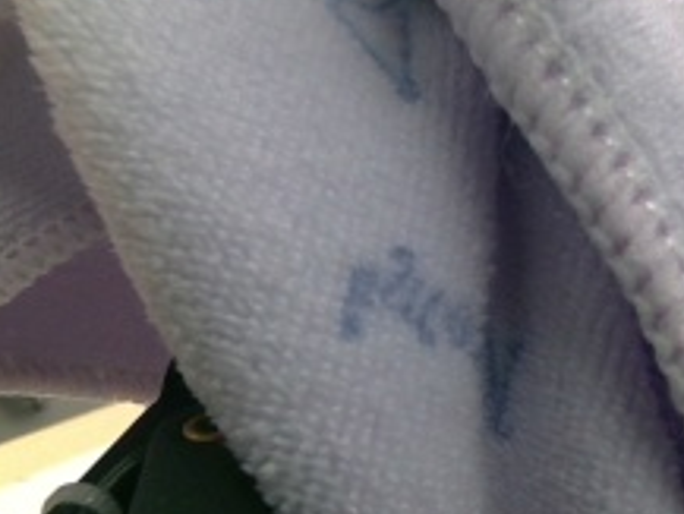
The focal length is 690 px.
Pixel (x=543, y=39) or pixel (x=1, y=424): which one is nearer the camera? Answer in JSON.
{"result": "pixel (x=543, y=39)"}
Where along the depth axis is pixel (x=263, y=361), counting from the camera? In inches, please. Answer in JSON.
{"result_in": 2.4}
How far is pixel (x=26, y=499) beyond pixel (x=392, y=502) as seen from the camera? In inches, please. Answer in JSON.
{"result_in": 13.6}
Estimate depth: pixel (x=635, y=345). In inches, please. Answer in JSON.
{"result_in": 2.5}
